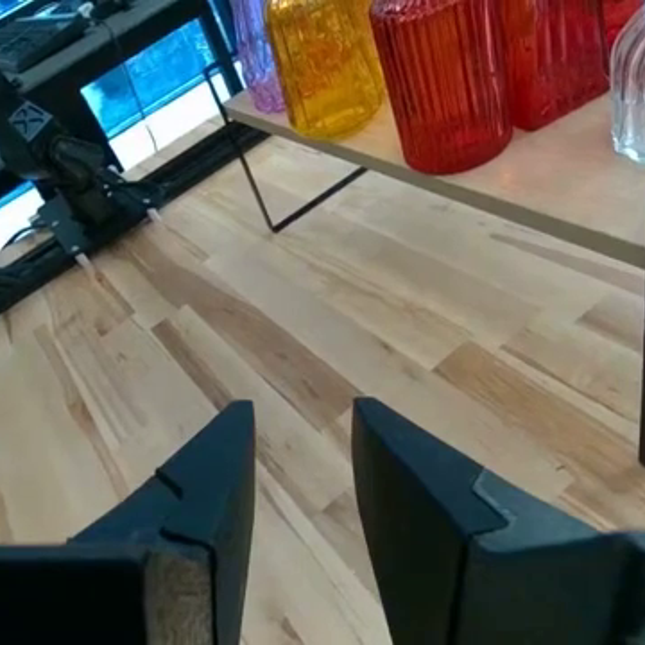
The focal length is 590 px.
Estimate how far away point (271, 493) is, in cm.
39.0
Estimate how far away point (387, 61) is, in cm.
29.7
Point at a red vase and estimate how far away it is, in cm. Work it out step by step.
Pixel: (436, 34)
Edge pixels: (388, 89), (504, 79)
Span in the image = sqrt((504 - 388)**2 + (89 - 79)**2) = 116 px
Physical span ~ 5.8 cm
Distance = focal length * physical span / span in the image = 590 * 5.8 / 116 = 29.5 cm
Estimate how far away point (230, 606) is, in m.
0.073
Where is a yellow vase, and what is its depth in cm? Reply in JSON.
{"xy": [319, 34], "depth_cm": 36.1}
